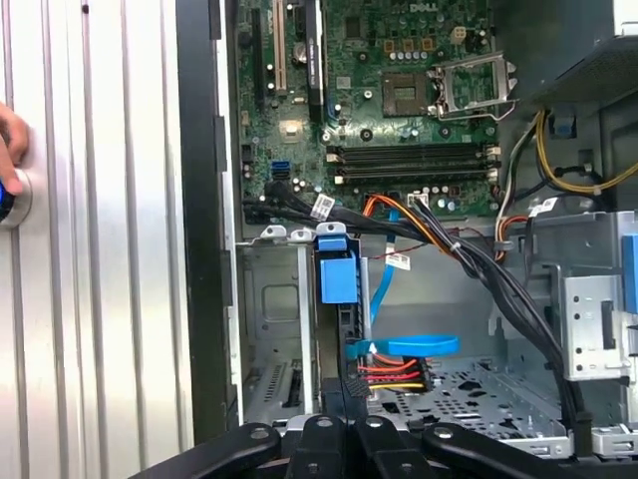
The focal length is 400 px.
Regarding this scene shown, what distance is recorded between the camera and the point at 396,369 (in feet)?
0.781

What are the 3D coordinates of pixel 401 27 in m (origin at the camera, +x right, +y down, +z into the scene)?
(0.080, -0.209, 0.376)

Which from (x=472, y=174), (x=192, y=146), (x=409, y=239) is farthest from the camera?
(x=472, y=174)

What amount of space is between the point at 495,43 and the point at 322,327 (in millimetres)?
329

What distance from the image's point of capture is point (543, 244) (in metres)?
0.306

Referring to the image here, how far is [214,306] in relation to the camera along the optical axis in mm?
218

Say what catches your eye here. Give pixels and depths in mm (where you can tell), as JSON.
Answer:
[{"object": "disk", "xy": [335, 277], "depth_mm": 234}, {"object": "blue data cable", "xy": [403, 346]}]

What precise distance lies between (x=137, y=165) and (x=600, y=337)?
408 mm

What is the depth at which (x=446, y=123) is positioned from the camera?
0.375m

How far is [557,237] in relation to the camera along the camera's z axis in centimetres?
28.8

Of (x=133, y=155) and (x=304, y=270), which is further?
(x=133, y=155)

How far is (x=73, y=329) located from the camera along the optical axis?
0.392m

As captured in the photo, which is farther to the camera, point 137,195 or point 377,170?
point 137,195

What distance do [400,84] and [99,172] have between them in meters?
0.310

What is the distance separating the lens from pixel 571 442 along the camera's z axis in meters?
0.224

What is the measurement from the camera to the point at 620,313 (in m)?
0.229

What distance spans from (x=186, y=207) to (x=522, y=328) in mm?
231

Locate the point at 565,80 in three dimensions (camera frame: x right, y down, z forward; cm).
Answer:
(18.8, -12.5, 29.5)
